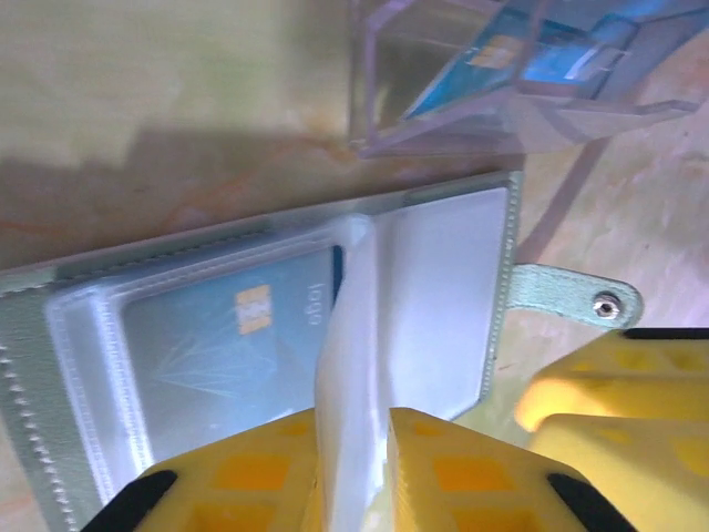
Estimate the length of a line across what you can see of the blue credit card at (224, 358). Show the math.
Physical size ~ 4.7 cm
Endpoints: (136, 383), (325, 330)
Size in the image = sqrt((325 - 136)**2 + (383 - 330)**2) = 196 px
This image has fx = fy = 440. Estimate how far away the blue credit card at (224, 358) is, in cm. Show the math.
Depth = focal length * physical size / size in the image = 440 * 4.7 / 196 = 10.6 cm
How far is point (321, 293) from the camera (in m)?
0.112
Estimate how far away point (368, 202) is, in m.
0.121
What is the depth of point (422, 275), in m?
0.137
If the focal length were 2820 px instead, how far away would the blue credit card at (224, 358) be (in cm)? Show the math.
Depth = focal length * physical size / size in the image = 2820 * 4.7 / 196 = 67.6 cm
